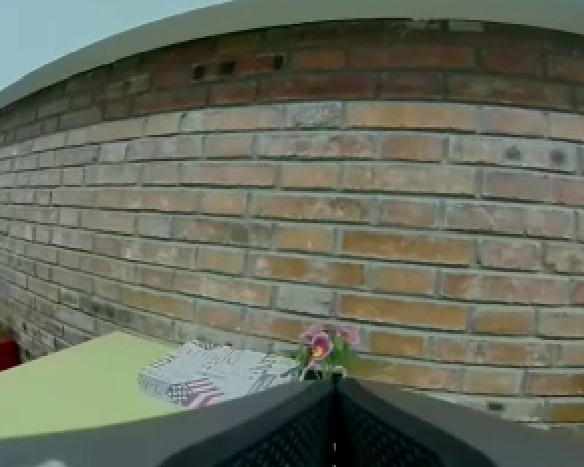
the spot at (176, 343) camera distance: 26 inches
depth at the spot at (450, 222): 18 inches
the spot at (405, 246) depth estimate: 19 inches
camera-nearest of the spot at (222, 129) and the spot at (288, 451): the spot at (288, 451)
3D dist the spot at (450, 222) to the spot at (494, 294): 6 inches
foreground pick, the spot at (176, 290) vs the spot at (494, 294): the spot at (494, 294)
